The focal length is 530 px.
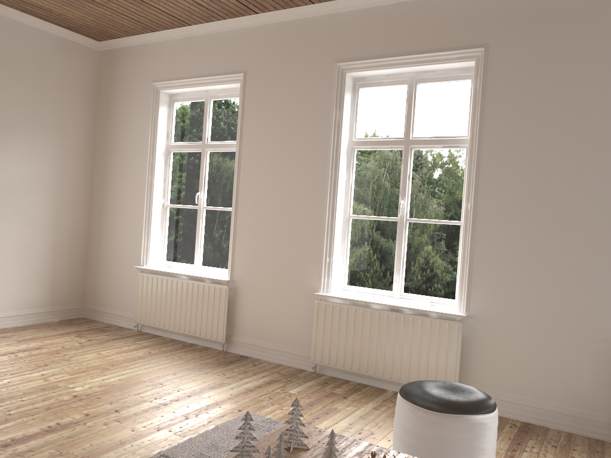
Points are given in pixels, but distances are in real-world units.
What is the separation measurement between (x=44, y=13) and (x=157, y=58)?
1106 millimetres

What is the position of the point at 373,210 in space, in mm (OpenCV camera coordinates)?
(574, -158, 4448)

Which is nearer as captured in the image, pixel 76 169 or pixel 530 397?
pixel 530 397

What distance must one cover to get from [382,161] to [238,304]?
72.4 inches

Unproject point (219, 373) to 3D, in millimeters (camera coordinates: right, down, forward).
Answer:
(-689, 1152, 4230)

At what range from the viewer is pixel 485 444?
2557 mm

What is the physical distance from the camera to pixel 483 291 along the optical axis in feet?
12.4

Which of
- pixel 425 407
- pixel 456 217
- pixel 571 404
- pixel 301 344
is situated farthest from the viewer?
pixel 301 344

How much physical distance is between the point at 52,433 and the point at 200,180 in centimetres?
299

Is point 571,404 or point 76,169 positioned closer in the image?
point 571,404

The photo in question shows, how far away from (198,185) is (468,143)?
9.02 feet

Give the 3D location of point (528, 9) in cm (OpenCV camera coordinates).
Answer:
(155, -152, 366)

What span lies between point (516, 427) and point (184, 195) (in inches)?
148

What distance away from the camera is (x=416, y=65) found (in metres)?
4.10

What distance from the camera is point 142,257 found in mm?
5556

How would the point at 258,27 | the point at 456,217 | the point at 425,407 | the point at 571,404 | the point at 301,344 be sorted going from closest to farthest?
the point at 425,407 → the point at 571,404 → the point at 456,217 → the point at 301,344 → the point at 258,27

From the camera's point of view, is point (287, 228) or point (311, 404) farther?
point (287, 228)

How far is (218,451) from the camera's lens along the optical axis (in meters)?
2.81

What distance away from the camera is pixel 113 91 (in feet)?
19.2

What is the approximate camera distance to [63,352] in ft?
14.8

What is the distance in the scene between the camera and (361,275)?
4.49 m

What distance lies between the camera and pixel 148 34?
5.50 m

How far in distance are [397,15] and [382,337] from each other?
2514 mm
